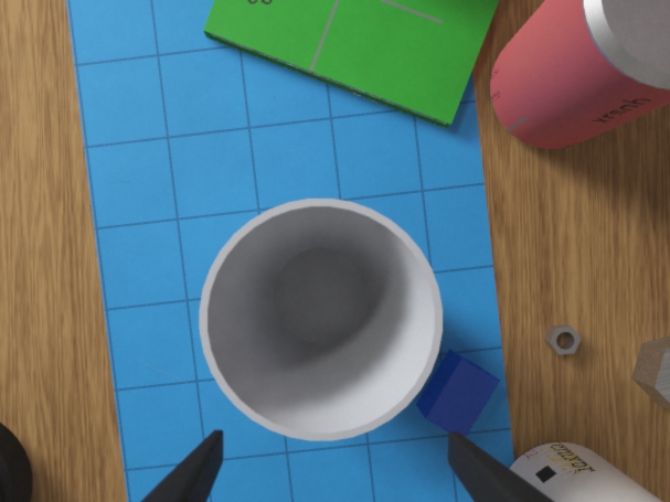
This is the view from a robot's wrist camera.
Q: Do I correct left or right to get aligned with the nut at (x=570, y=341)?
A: right
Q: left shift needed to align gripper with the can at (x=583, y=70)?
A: no
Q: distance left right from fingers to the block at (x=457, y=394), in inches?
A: 2.9 inches right
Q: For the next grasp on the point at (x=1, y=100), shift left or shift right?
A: left
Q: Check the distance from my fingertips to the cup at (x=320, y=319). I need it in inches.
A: 5.5 inches
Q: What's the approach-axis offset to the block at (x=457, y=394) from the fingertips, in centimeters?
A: 11.4 centimeters
